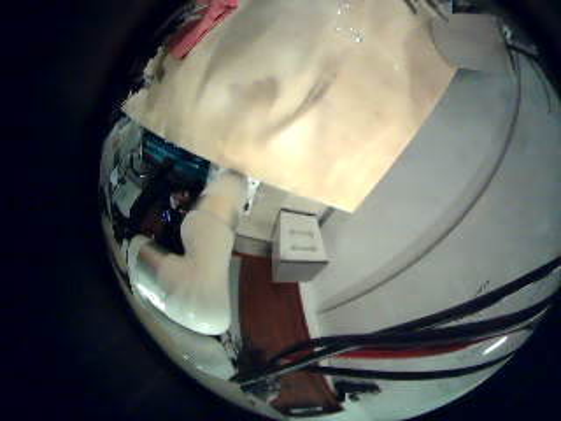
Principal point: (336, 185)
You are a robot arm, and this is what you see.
how far between point (414, 253) and point (302, 93)
(in cm) Number only. 80.6
Distance of point (302, 93) from the lens, in cm? Number only. 20.1
what depth is point (414, 253) at
(in cm) Number only. 58.6
Looking at this photo, is point (281, 185) farther from the camera than point (267, 100)? yes
Does point (383, 128) fall at a range of less than 19 centimeters from the camera? no
Please compare point (291, 214) and point (409, 174) and say which is nearer to the camera. point (409, 174)
